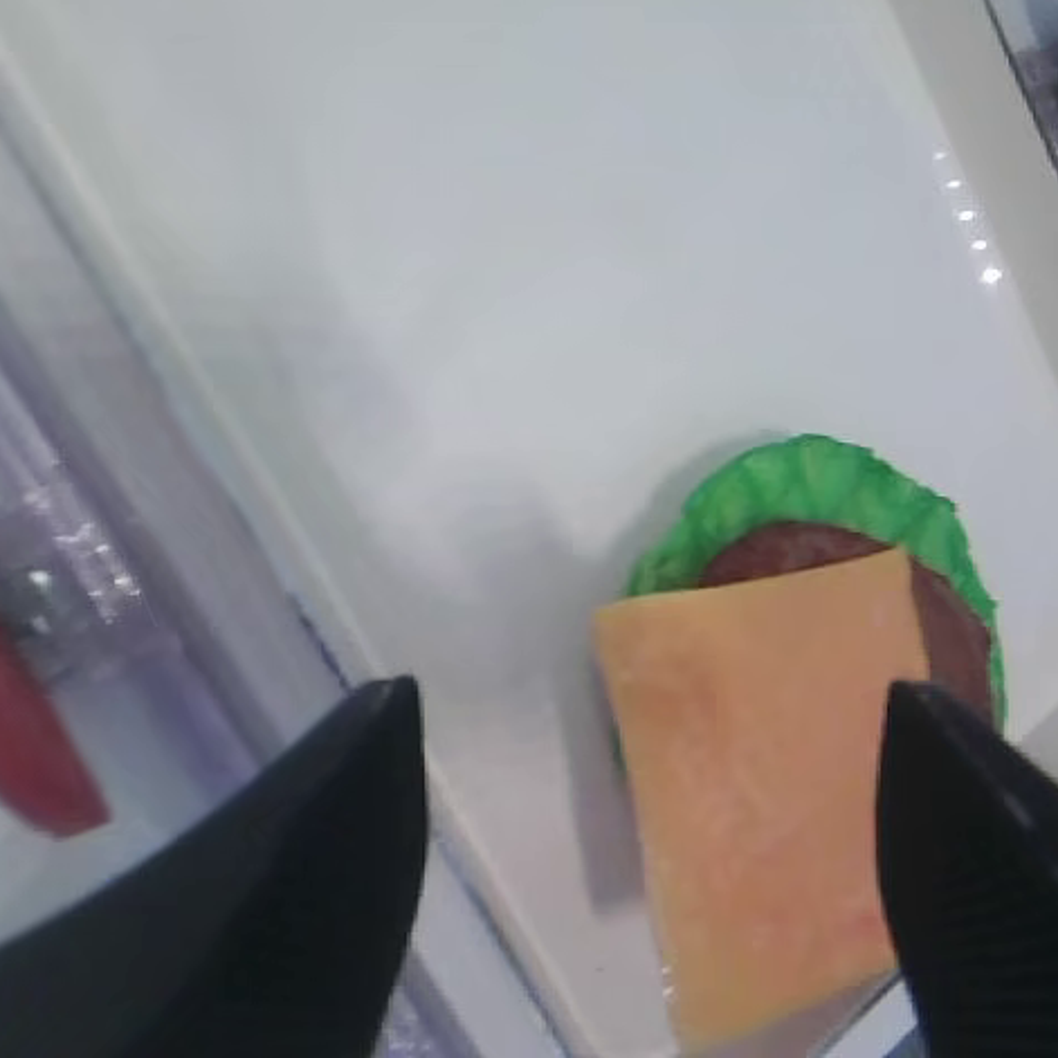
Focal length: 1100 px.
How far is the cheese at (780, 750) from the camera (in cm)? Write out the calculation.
Real size ~ 8.7 cm
Endpoints: (749, 586), (828, 996)
Size in the image = sqrt((828 - 749)**2 + (996 - 586)**2) = 418 px
Distance from the camera = focal length * real size / size in the image = 1100 * 8.7 / 418 = 22.9 cm
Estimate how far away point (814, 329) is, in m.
0.311
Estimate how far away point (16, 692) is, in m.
0.164
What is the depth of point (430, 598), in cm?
25.7
